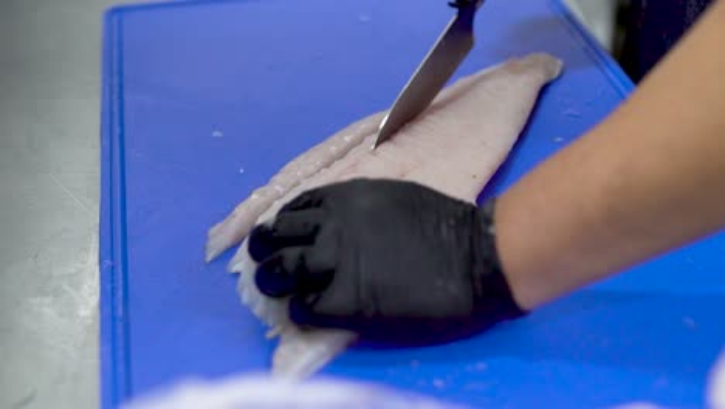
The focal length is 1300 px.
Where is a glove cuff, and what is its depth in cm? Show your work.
Pixel: (491, 273)
Endpoints: (484, 203), (498, 321)
Span in pixels = sqrt((498 - 484)^2 + (321 - 203)^2) = 119 px
Real span: about 7.3 cm
Depth = focal length * real span / span in pixels = 1300 * 7.3 / 119 = 79.7 cm
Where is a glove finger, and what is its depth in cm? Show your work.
Pixel: (295, 271)
Endpoints: (256, 281), (333, 262)
Span in pixels = sqrt((333 - 256)^2 + (281 - 262)^2) = 79 px
Real span: about 4.9 cm
Depth = focal length * real span / span in pixels = 1300 * 4.9 / 79 = 80.6 cm
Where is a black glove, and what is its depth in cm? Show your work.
Pixel: (383, 264)
Endpoints: (250, 242), (507, 285)
Span in pixels = sqrt((507 - 250)^2 + (285 - 242)^2) = 261 px
Real span: about 16.1 cm
Depth = focal length * real span / span in pixels = 1300 * 16.1 / 261 = 80.2 cm
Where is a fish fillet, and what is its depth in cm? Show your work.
Pixel: (411, 157)
Endpoints: (243, 299), (547, 54)
Span in pixels = sqrt((547 - 243)^2 + (299 - 54)^2) = 390 px
Real span: about 28.5 cm
Depth = focal length * real span / span in pixels = 1300 * 28.5 / 390 = 95.0 cm
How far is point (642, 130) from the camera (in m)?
0.736
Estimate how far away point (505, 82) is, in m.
1.038
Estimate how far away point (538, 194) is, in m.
0.785
